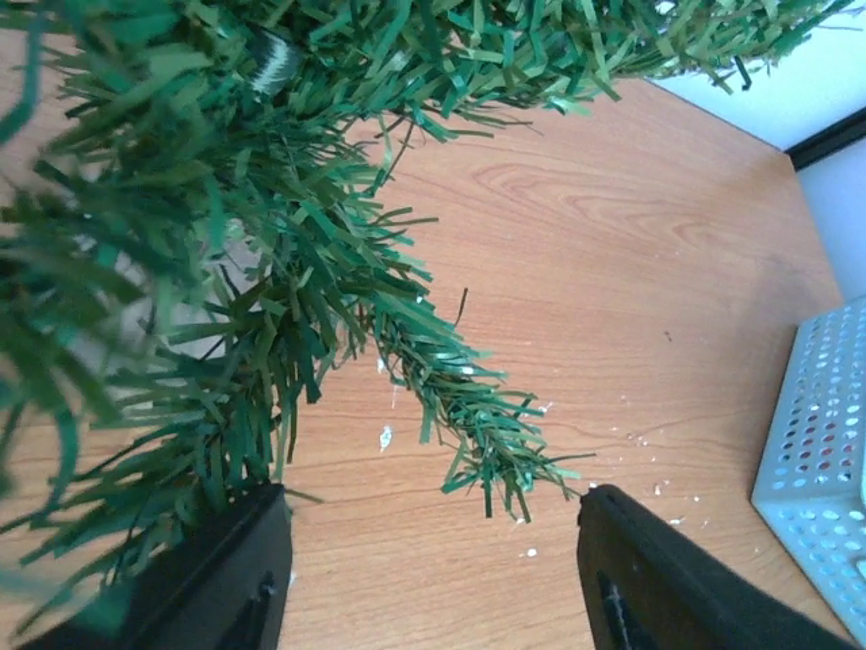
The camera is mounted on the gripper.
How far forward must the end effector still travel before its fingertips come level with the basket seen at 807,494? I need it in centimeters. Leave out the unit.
22.9
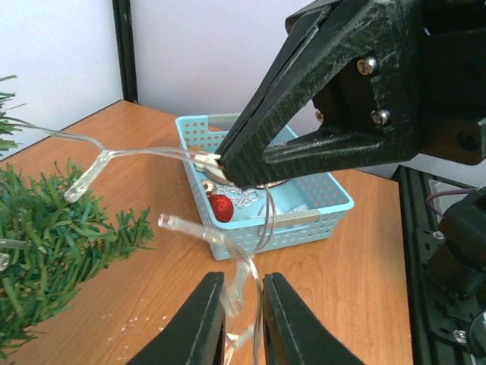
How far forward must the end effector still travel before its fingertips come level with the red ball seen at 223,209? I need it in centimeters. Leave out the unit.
31.4
